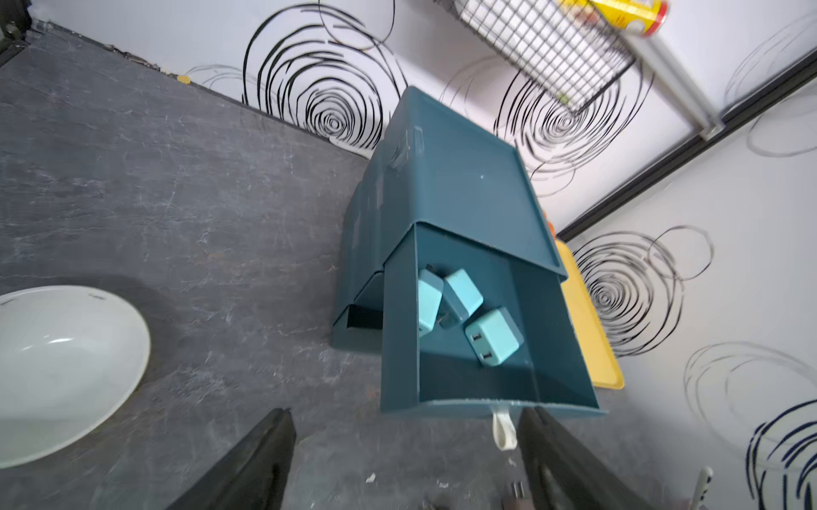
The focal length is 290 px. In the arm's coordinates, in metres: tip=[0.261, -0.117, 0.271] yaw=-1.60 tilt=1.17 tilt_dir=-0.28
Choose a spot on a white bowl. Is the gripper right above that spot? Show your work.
White bowl: at (75, 337)
Where the gripper would land: (269, 462)
Gap right in the picture ≈ -0.179 m
Gap up in the picture ≈ 0.079 m
Picture right, in the arm's axes = (cos(yaw), sin(yaw)) = (cos(-1.60), sin(-1.60)) = (-0.029, -1.000)
Picture up, in the arm's axes = (-sin(yaw), cos(yaw)) = (1.000, -0.029)
Move = gap right × picture right + gap up × picture up = -0.179 × (-0.029, -1.000) + 0.079 × (1.000, -0.029) = (0.084, 0.177) m
New position = tip + move = (0.261, -0.117) + (0.084, 0.177) = (0.345, 0.060) m
Length of the move = √(0.084² + 0.177²) = 0.196 m
Lined up (within 0.02 m)? 0.196 ≥ 0.02, so no
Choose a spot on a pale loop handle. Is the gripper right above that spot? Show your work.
Pale loop handle: at (503, 426)
Where the gripper would land: (269, 462)
Gap right in the picture ≈ 0.134 m
Gap up in the picture ≈ 0.016 m
Picture right, in the arm's axes = (cos(yaw), sin(yaw)) = (cos(-1.60), sin(-1.60)) = (-0.029, -1.000)
Picture up, in the arm's axes = (-sin(yaw), cos(yaw)) = (1.000, -0.029)
Move = gap right × picture right + gap up × picture up = 0.134 × (-0.029, -1.000) + 0.016 × (1.000, -0.029) = (0.012, -0.134) m
New position = tip + move = (0.261, -0.117) + (0.012, -0.134) = (0.273, -0.251) m
Length of the move = √(0.012² + (-0.134)²) = 0.135 m
Lined up (within 0.02 m)? 0.135 ≥ 0.02, so no
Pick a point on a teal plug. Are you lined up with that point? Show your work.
Teal plug: at (495, 335)
Where the gripper would land: (269, 462)
Gap right in the picture ≈ 0.150 m
Gap up in the picture ≈ 0.089 m
Picture right, in the arm's axes = (cos(yaw), sin(yaw)) = (cos(-1.60), sin(-1.60)) = (-0.029, -1.000)
Picture up, in the arm's axes = (-sin(yaw), cos(yaw)) = (1.000, -0.029)
Move = gap right × picture right + gap up × picture up = 0.150 × (-0.029, -1.000) + 0.089 × (1.000, -0.029) = (0.085, -0.153) m
New position = tip + move = (0.261, -0.117) + (0.085, -0.153) = (0.346, -0.270) m
Length of the move = √(0.085² + (-0.153)²) = 0.175 m
Lined up (within 0.02 m)? 0.175 ≥ 0.02, so no
